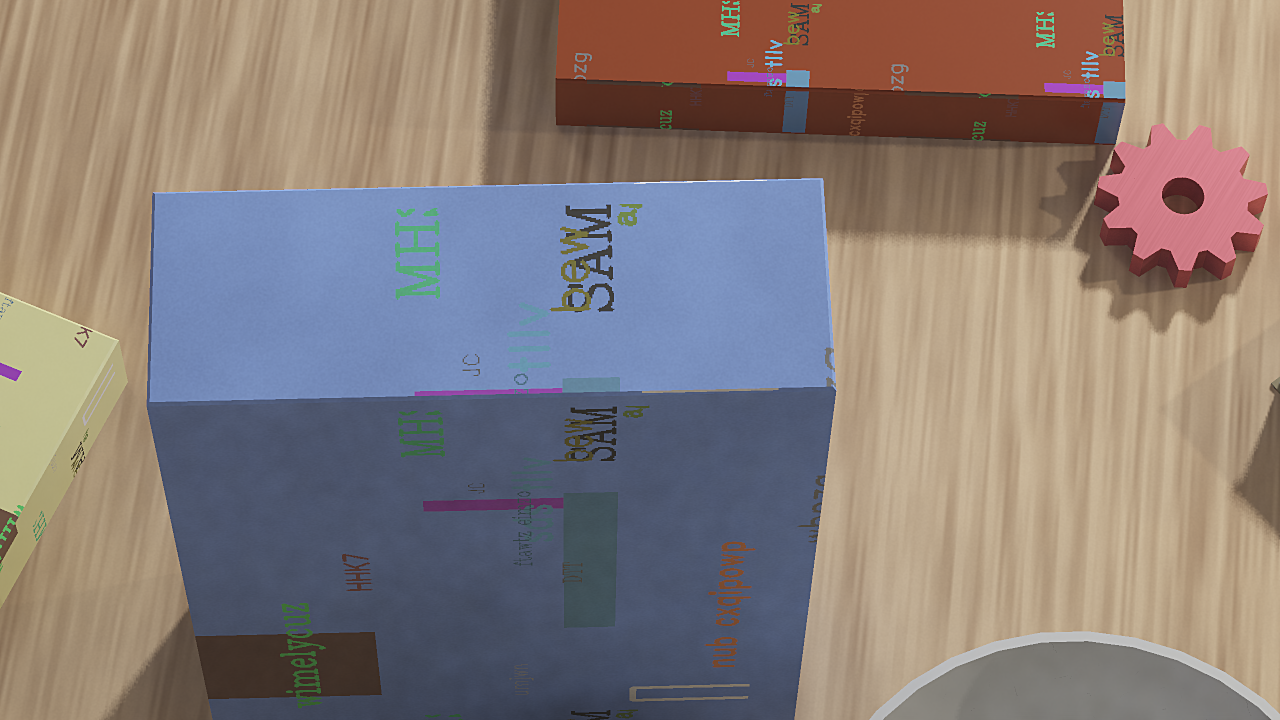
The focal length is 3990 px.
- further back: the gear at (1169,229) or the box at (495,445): the gear
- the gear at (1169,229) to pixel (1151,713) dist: 16.8 centimeters
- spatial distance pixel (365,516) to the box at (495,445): 5.2 centimeters
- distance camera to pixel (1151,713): 113.1 centimeters
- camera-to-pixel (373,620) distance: 107.1 centimeters
